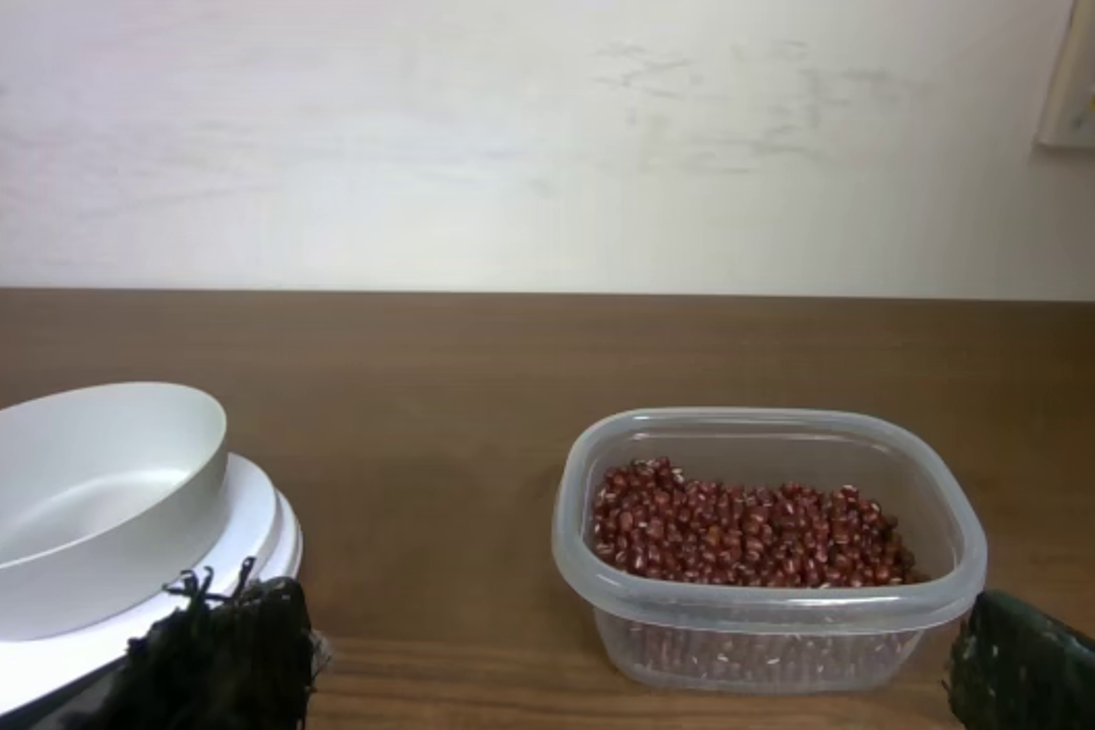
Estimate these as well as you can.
Input: Starting at the middle of the photo, does the path to the bowl seen at (106,455) head towards or away from the left border?
Output: towards
Input: If the camera rolled a full turn around its lens axis, which side of the image would the bowl seen at (106,455) be on, right or left?
Output: left
